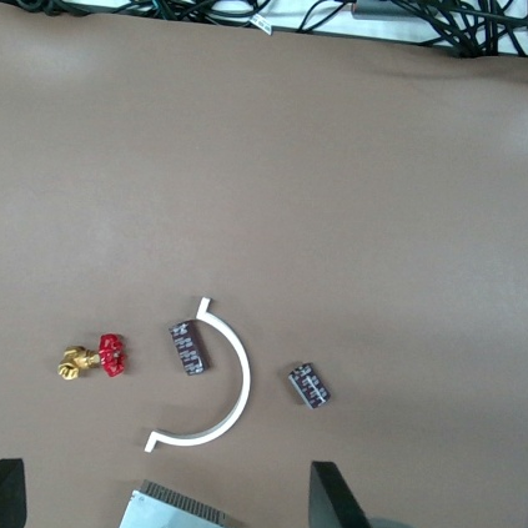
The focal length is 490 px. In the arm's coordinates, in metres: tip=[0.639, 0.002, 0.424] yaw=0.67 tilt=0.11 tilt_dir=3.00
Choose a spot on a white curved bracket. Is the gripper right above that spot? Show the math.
White curved bracket: at (159, 436)
Going straight down, the gripper lands at: (216, 352)
Error right in the image ≈ -0.069 m
Error up in the image ≈ -0.097 m
Image right, in the arm's axes = (cos(yaw), sin(yaw)) = (cos(0.67), sin(0.67)) = (0.784, 0.621)
Image up, in the arm's axes = (-sin(yaw), cos(yaw)) = (-0.621, 0.784)
Move = error right * image right + error up * image up = -0.069 * (0.784, 0.621) + (-0.097) * (-0.621, 0.784) = (0.006, -0.119) m
Target = tip + move = (0.639, 0.002) + (0.006, -0.119) = (0.645, -0.117) m
Length of the move = sqrt(0.006^2 + (-0.119)^2) = 0.119 m
Lined up (within 0.02 m)? 0.119 >= 0.02, so no
